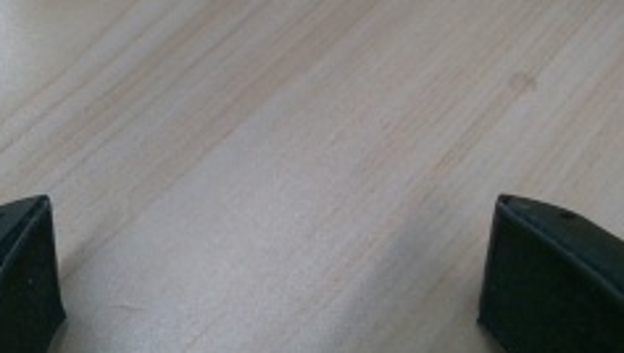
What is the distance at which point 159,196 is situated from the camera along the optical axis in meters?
0.113

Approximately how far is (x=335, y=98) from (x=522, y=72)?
0.148 feet

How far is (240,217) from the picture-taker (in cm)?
11.3

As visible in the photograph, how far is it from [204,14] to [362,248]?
0.069 metres

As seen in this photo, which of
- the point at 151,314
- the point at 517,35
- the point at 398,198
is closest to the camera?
the point at 151,314

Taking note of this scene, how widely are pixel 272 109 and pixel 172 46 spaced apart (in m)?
0.029

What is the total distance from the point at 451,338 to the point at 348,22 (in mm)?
78

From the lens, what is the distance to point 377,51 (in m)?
0.140

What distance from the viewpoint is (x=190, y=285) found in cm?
10.5

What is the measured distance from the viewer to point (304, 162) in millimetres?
122

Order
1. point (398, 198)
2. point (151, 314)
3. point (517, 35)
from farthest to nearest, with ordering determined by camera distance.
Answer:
1. point (517, 35)
2. point (398, 198)
3. point (151, 314)

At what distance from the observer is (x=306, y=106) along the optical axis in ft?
0.424

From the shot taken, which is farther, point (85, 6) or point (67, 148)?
point (85, 6)

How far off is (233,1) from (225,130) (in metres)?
0.039

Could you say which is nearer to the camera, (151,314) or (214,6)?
(151,314)

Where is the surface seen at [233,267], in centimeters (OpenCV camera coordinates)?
(-1.5, 1.7, 10.8)

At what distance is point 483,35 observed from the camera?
0.484ft

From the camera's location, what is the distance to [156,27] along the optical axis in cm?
13.5

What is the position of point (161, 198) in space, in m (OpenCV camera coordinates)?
(-0.030, 0.005, 0.113)

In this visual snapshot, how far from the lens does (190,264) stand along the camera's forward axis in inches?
4.20

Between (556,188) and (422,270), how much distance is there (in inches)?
1.41

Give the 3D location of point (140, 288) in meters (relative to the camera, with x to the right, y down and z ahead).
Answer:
(-0.032, 0.021, 0.103)

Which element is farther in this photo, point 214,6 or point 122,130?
point 214,6
